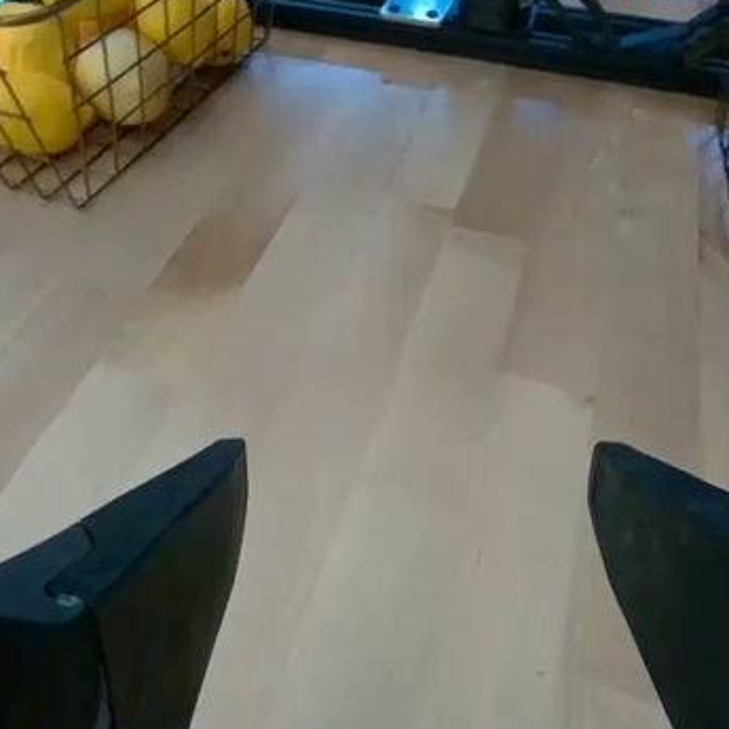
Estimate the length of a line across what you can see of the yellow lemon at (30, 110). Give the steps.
Actual size: about 4.8 cm
Opposite edges: (16, 148), (44, 75)
Size in pixels = sqrt((44 - 16)^2 + (148 - 75)^2) = 78 px
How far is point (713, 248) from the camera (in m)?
0.392
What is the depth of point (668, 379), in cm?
33.0
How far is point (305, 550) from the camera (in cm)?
27.3
